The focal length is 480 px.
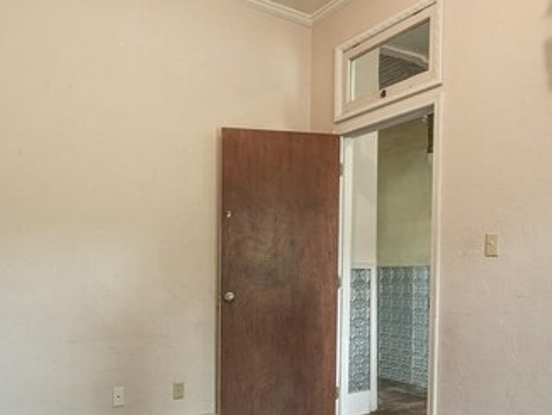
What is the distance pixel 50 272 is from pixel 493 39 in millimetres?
2658

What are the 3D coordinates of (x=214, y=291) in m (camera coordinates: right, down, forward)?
(-0.41, 0.57, 3.19)

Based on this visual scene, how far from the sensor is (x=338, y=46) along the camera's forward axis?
350cm

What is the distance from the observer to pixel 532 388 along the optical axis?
88.8 inches

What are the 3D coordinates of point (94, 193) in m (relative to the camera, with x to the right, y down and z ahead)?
(-1.07, -0.08, 2.81)

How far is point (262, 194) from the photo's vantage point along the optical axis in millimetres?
3183

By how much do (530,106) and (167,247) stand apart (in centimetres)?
215

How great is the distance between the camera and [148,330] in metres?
2.93

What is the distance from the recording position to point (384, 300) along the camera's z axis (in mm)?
4856

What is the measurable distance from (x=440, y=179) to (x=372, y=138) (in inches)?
45.7

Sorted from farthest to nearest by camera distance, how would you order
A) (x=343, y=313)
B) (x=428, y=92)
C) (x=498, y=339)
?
(x=343, y=313), (x=428, y=92), (x=498, y=339)

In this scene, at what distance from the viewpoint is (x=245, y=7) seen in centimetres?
348

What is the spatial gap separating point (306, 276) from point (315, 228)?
0.33m

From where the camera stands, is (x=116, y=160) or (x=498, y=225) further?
(x=116, y=160)

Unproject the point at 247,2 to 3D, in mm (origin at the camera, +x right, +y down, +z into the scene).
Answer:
(-208, -1426, 3464)

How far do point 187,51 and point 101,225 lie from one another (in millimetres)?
1277

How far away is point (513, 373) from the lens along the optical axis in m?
2.33

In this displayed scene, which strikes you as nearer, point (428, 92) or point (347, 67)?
point (428, 92)

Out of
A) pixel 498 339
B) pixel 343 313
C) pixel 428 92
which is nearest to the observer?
pixel 498 339

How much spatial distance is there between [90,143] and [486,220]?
223cm

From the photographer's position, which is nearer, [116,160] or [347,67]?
[116,160]

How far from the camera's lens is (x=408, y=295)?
15.2 ft

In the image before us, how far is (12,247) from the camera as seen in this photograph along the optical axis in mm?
2557
